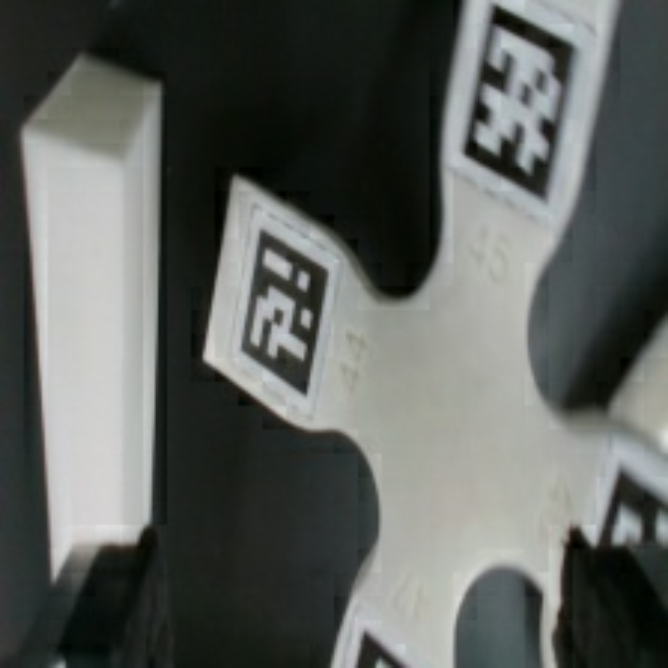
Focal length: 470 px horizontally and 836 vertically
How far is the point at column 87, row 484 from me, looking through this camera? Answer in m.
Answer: 0.129 meters
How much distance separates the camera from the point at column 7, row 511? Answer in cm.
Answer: 17.4 centimeters
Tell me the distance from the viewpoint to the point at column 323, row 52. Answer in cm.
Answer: 12.5 centimeters
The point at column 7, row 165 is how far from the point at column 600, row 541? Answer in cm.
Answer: 16.4 centimeters
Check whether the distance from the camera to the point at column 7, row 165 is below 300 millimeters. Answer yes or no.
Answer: yes
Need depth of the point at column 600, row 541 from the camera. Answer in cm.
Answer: 10.8 centimeters
